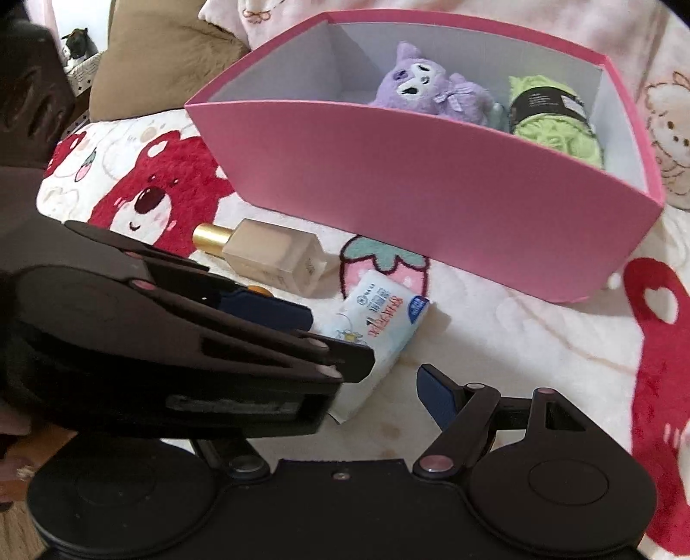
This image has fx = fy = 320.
From the lens, pixel (364, 223) is about 8.4in away.
From the lens, the brown cushion located at (163, 55) is about 13.7in away.
From the lens, the tissue pack located at (384, 319) is about 6.9in away.
From the lens, pixel (296, 54) is about 9.4in away.
From the lens, pixel (557, 129) is about 6.2in away.
From the lens, pixel (417, 216) is about 7.0in away.
Pixel (594, 177) lies at roughly 3.6in from the camera.
